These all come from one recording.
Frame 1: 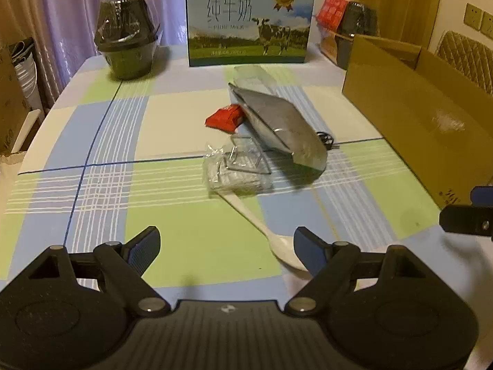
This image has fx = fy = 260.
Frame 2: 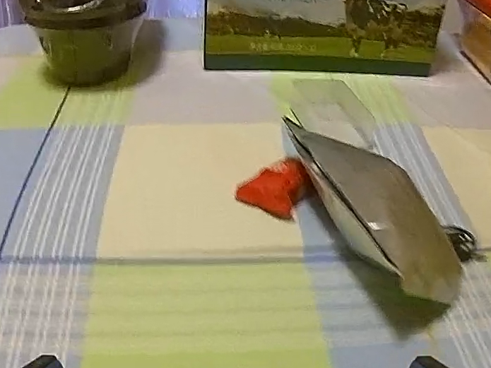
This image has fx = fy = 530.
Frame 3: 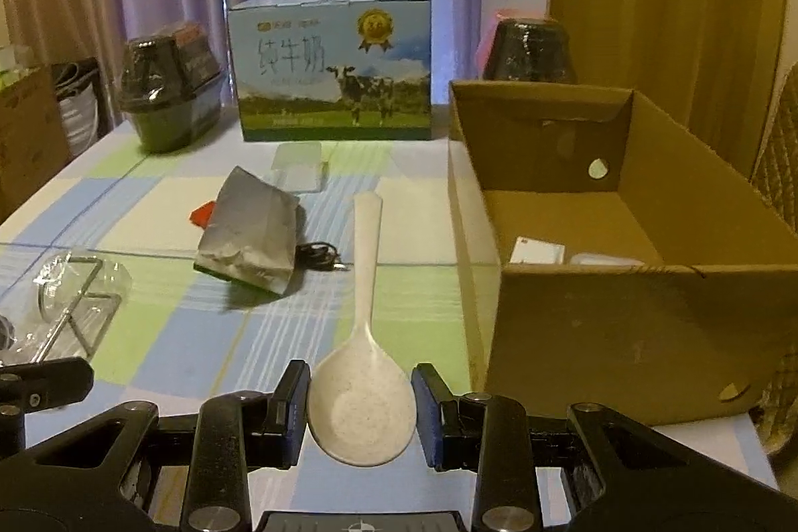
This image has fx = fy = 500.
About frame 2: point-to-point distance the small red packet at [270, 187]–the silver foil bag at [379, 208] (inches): 3.7
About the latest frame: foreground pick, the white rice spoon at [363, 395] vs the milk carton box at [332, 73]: white rice spoon
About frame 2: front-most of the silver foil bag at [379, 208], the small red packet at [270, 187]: silver foil bag
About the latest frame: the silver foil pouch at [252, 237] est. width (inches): 3.2
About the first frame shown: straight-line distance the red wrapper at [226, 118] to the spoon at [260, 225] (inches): 6.6
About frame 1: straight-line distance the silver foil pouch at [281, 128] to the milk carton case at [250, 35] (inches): 12.3
